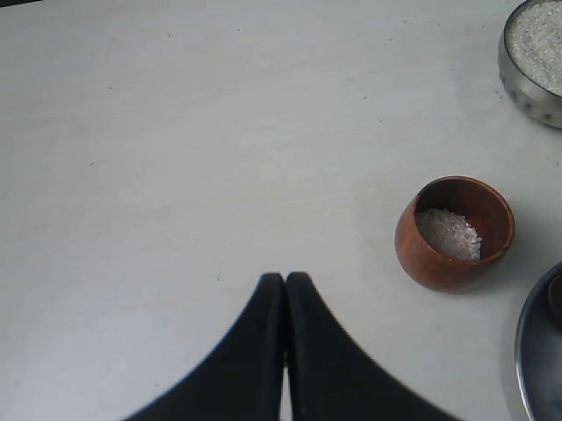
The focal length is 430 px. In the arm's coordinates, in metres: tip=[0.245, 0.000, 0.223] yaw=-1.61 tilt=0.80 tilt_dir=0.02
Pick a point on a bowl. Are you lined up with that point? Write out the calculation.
Bowl: at (467, 196)
Spot straight below the gripper: (297, 363)
Offset right in the image ≈ 0.130 m
Offset up in the image ≈ 0.115 m
Image right, in the arm's axes = (cos(yaw), sin(yaw)) = (cos(-1.61), sin(-1.61)) = (-0.039, -0.999)
Image up, in the arm's axes = (-sin(yaw), cos(yaw)) = (0.999, -0.039)
Move = offset right × image right + offset up × image up = 0.130 × (-0.039, -0.999) + 0.115 × (0.999, -0.039) = (0.110, -0.134) m
Target = tip + move = (0.245, 0.000) + (0.110, -0.134) = (0.355, -0.134) m
Length of the move = √(0.110² + (-0.134)²) = 0.173 m
Lined up (within 0.02 m)? 0.173 ≥ 0.02, so no
